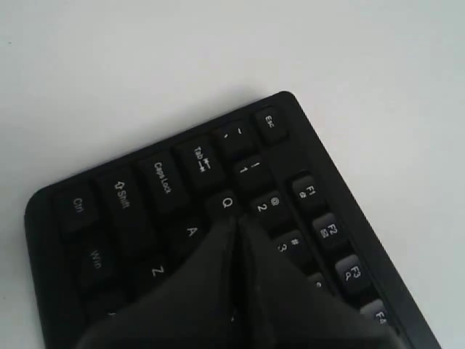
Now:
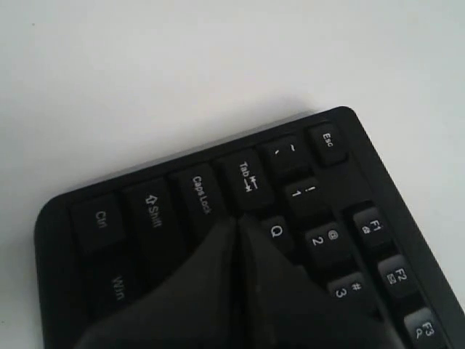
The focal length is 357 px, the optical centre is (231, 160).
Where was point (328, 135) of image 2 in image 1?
[270, 117]
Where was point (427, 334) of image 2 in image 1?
[355, 275]
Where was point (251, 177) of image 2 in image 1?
[205, 159]
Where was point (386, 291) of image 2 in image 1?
[320, 243]
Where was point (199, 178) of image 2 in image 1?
[160, 164]
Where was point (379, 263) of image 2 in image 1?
[314, 220]
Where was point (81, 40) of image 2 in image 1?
[52, 52]
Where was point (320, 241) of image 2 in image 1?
[264, 207]
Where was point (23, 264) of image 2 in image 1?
[19, 248]
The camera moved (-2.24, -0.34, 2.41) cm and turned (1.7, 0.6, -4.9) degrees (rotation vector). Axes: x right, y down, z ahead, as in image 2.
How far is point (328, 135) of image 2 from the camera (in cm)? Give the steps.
Match in image 1: (270, 117)
Lens distortion: small
Corrected for the turn = (270, 117) rotated by (-1.7, -0.6, 4.9) degrees = (269, 131)
Parallax in x = 269 - 328 = -59 px
Pixels from centre = 269 - 231 = 38 px
Depth = (focal length * move right - pixels from centre * move ahead) / parallax = (357 * (-2.24) - 38 * 2.41) / (-59) = (-799.68 - 91.58) / (-59) = -891.26 / (-59) = 15.1 cm
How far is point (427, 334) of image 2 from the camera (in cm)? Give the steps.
Match in image 1: (355, 275)
Lens distortion: small
Corrected for the turn = (355, 275) rotated by (-1.7, -0.6, 4.9) degrees = (341, 297)
Parallax in x = 341 - 427 = -86 px
Pixels from centre = 341 - 231 = 110 px
Depth = (focal length * move right - pixels from centre * move ahead) / parallax = (357 * (-2.24) - 110 * 2.41) / (-86) = (-799.68 - 265.1) / (-86) = -1064.78 / (-86) = 12.4 cm
